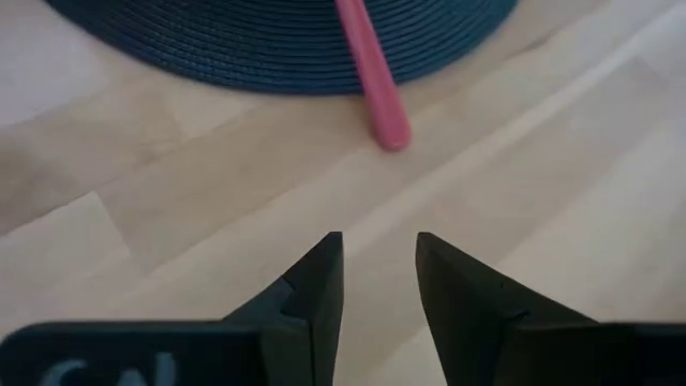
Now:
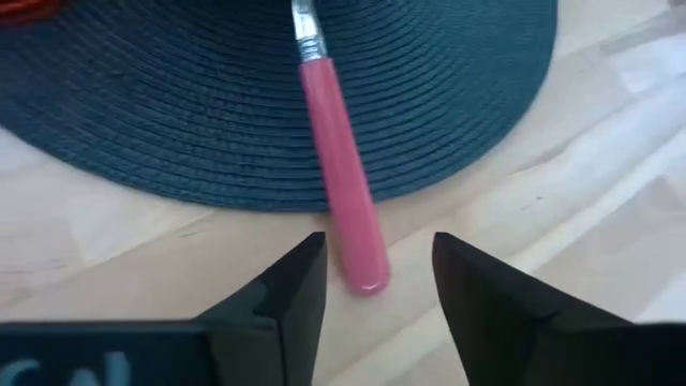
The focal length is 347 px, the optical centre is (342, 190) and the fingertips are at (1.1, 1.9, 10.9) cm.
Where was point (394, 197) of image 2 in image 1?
[408, 81]
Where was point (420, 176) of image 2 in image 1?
[426, 64]
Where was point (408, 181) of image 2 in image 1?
[417, 68]
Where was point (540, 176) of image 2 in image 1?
[528, 60]
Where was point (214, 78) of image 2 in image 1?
out of view
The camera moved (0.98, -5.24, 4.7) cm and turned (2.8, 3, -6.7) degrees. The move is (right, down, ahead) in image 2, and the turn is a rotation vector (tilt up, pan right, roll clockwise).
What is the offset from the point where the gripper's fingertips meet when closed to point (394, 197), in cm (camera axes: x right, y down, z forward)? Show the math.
Same point in image 1: (408, 81)
Lens distortion: small
Corrected for the turn = (408, 81) rotated by (-2.8, -3, 6.7) degrees = (400, 107)
Disparity in y = 107 - 197 = -90 px
Pixels from centre = 107 - 190 = -83 px
Depth = (focal length * move down - pixels from centre * move ahead) / disparity = (347 * (-5.24) - (-83) * 4.7) / (-90) = (-1818.28 - (-390.1)) / (-90) = -1428.18 / (-90) = 15.9 cm
Right of the camera = (x - centre x) * depth / focal length = (394 - 342) * 15.9 / 347 = 2.4 cm
Down from the camera = (y - centre y) * depth / focal length = (197 - 190) * 15.9 / 347 = 0.3 cm
From the fingertips = (right, down, depth) - fingertips = (2.4, 0.3, 15.9) - (1.1, 1.9, 10.9) = (1.3, -1.6, 5.0) cm
Between the fingers? no
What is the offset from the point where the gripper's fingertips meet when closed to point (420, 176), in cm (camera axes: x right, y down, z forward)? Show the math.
Same point in image 1: (426, 64)
Lens distortion: small
Corrected for the turn = (426, 64) rotated by (-2.8, -3, 6.7) degrees = (419, 93)
Disparity in y = 93 - 176 = -83 px
Pixels from centre = 93 - 190 = -97 px
Depth = (focal length * move down - pixels from centre * move ahead) / disparity = (347 * (-5.24) - (-97) * 4.7) / (-83) = (-1818.28 - (-455.9)) / (-83) = -1362.38 / (-83) = 16.4 cm
Right of the camera = (x - centre x) * depth / focal length = (420 - 342) * 16.4 / 347 = 3.7 cm
Down from the camera = (y - centre y) * depth / focal length = (176 - 190) * 16.4 / 347 = -0.7 cm
From the fingertips = (right, down, depth) - fingertips = (3.7, -0.7, 16.4) - (1.1, 1.9, 10.9) = (2.6, -2.6, 5.5) cm
Between the fingers? no
